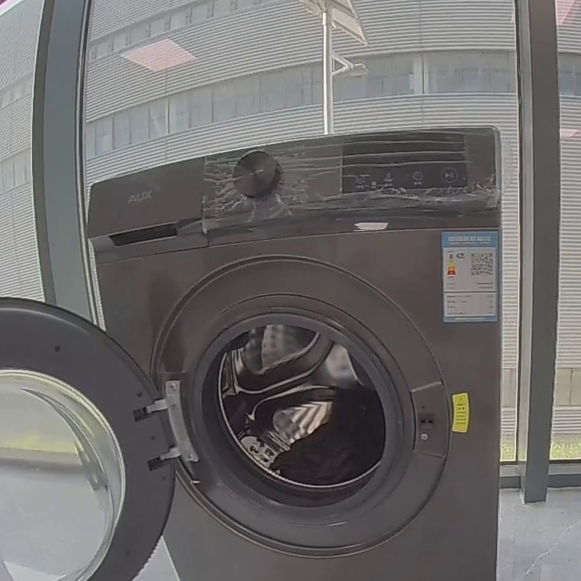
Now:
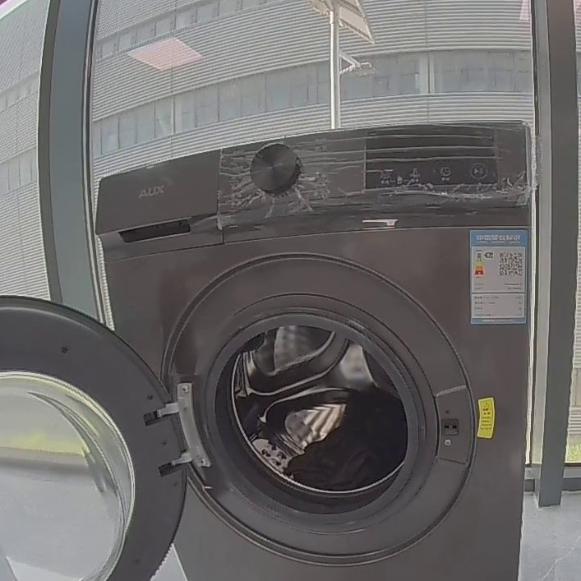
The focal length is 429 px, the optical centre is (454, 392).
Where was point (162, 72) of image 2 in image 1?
[156, 73]
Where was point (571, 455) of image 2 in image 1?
[561, 453]
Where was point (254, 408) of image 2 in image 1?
[242, 405]
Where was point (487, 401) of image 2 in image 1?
[461, 396]
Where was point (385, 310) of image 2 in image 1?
[362, 309]
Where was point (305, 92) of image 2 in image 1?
[300, 92]
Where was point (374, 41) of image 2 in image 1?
[367, 41]
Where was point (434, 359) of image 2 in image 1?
[409, 356]
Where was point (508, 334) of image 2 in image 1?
[480, 332]
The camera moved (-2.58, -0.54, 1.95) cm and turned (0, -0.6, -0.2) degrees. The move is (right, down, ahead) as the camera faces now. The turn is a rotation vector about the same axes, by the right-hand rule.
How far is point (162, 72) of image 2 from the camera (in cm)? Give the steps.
In image 1: (156, 73)
Lens distortion: too large to triangulate
Depth ≈ 92.0 cm
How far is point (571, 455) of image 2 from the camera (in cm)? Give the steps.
In image 1: (561, 453)
Lens distortion: small
Corrected for the turn = (561, 453) rotated by (0, 0.6, 0.2) degrees = (566, 454)
Shift in x = 566 - 571 = -5 px, too small to triangulate
Depth ≈ 122.3 cm
